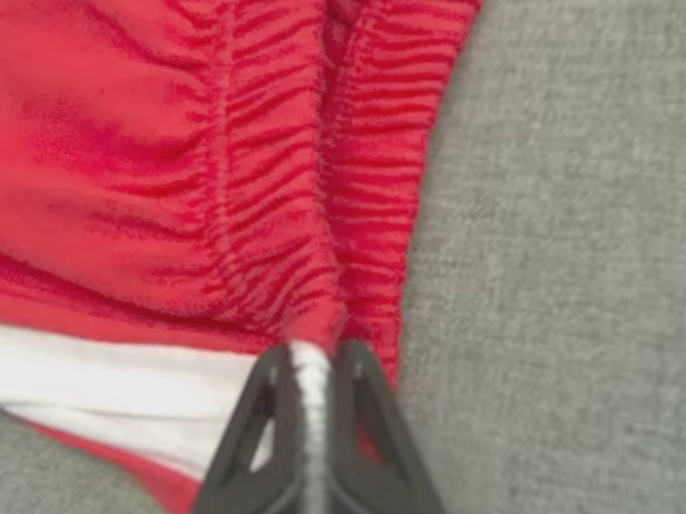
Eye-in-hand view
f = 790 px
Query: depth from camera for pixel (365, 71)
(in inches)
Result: 4.8 inches
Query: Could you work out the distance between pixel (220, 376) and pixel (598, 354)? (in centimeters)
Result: 4.9 centimeters
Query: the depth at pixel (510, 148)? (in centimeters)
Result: 11.2 centimeters
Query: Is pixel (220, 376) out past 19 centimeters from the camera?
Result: No
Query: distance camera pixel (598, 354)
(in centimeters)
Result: 9.8 centimeters
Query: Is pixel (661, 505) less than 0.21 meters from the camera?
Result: Yes
